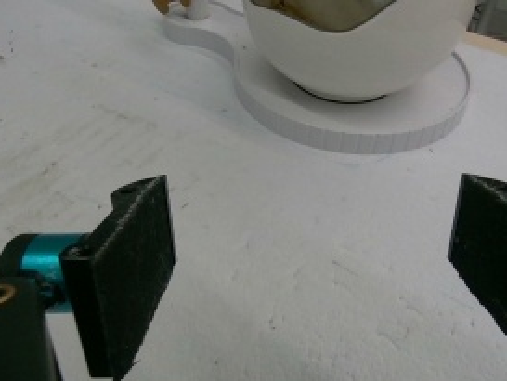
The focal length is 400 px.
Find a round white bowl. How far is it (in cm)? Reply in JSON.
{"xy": [353, 65], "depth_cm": 21.6}
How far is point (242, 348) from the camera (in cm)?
16.5
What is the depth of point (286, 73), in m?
0.244
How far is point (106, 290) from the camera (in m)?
0.077
